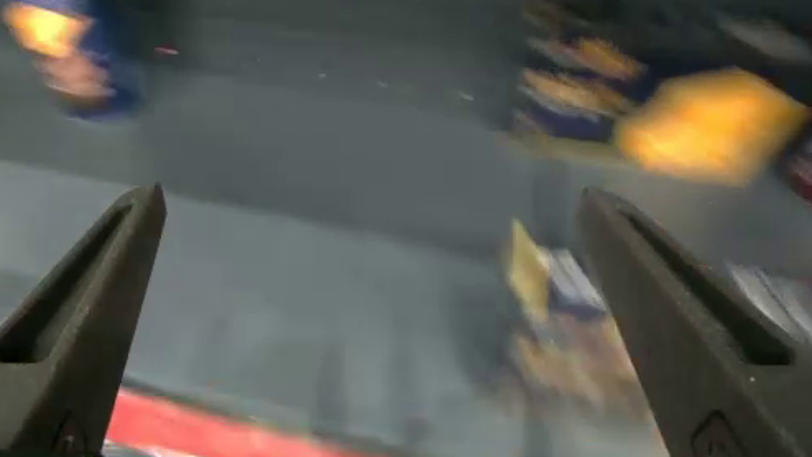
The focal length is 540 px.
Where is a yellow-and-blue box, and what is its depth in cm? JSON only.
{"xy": [684, 112], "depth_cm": 37.4}
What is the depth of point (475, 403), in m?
0.297
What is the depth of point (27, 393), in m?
0.070
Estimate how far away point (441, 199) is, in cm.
38.6
